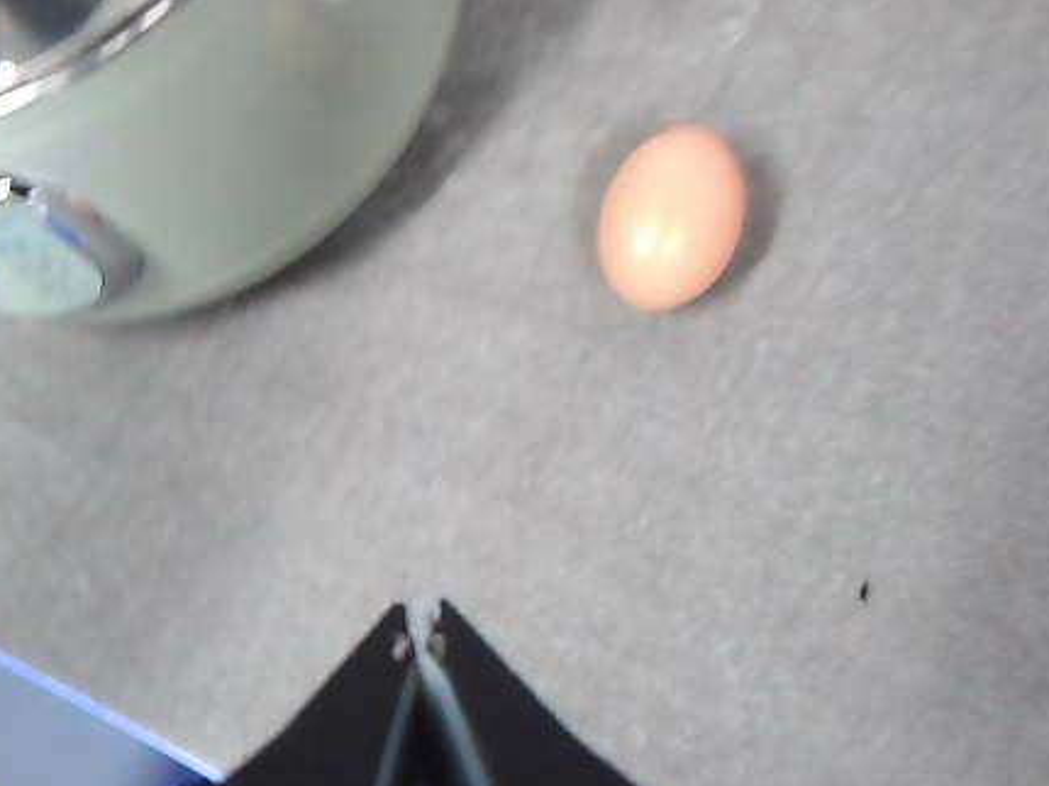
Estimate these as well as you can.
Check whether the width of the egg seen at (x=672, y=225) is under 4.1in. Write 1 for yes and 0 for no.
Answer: 1
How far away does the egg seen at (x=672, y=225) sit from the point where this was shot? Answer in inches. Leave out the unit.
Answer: 13
